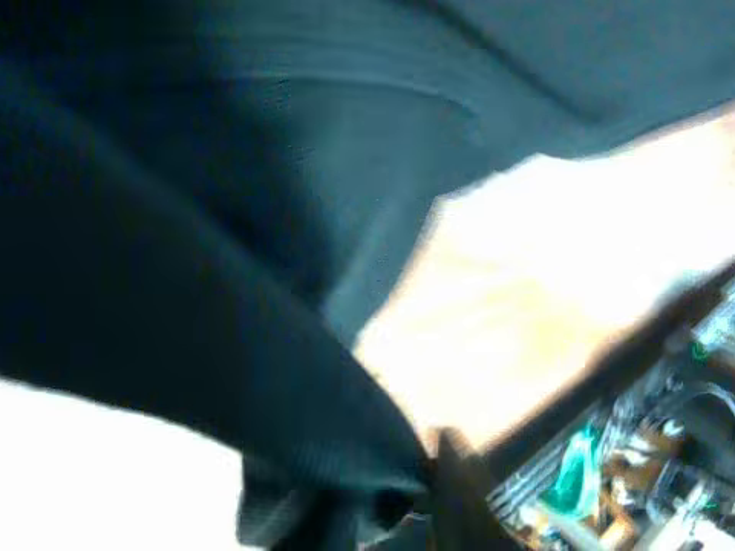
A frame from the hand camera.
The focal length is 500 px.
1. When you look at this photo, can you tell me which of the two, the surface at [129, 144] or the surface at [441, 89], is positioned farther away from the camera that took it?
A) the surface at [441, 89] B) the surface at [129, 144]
A)
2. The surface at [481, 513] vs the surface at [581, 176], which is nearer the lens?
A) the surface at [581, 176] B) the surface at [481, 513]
B)
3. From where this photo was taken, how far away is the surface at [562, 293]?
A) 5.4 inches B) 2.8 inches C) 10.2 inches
C)
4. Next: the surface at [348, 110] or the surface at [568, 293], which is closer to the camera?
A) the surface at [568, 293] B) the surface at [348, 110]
B)
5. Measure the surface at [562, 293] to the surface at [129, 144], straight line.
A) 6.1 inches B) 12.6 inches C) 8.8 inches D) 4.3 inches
C)
